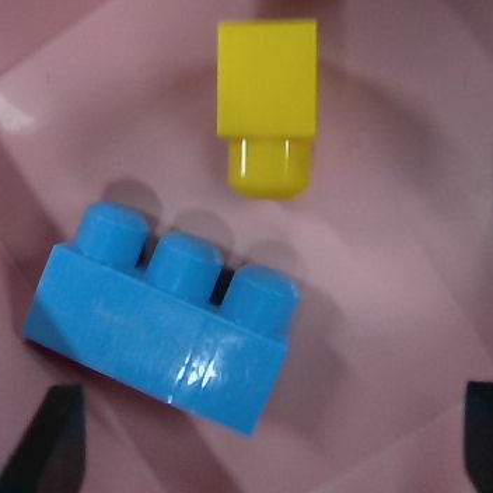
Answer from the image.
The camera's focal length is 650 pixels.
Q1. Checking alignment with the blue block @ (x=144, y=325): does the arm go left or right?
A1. Left.

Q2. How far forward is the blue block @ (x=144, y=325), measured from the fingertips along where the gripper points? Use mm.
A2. Approximately 81 millimeters.

